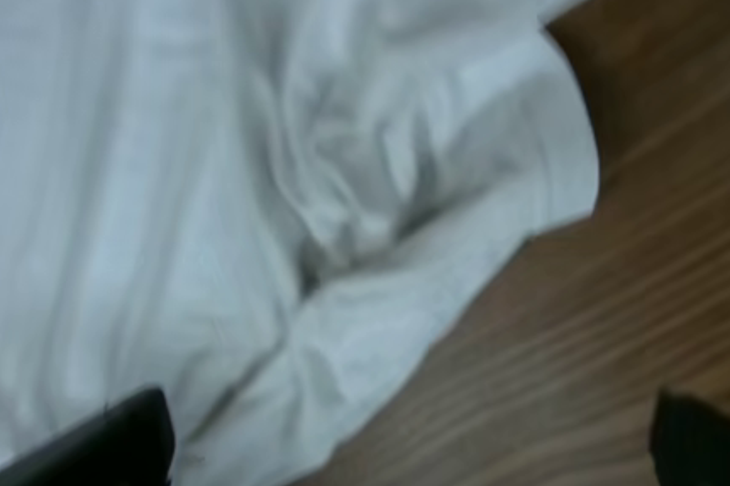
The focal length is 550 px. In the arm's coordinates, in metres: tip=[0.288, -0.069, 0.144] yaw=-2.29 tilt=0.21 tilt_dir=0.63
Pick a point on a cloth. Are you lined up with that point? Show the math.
Cloth: at (237, 131)
Spot straight below the gripper: (498, 163)
Gap right in the image ≈ -0.121 m
Gap up in the image ≈ 0.007 m
Image right, in the arm's axes = (cos(yaw), sin(yaw)) = (cos(-2.29), sin(-2.29)) = (-0.659, -0.752)
Image up, in the arm's axes = (-sin(yaw), cos(yaw)) = (0.752, -0.659)
Move = gap right × image right + gap up × image up = -0.121 × (-0.659, -0.752) + 0.007 × (0.752, -0.659) = (0.085, 0.086) m
Goal = tip + move = (0.288, -0.069) + (0.085, 0.086) = (0.373, 0.017) m
Distance to move = √(0.085² + 0.086²) = 0.121 m
Lined up (within 0.02 m)? 0.121 ≥ 0.02, so no
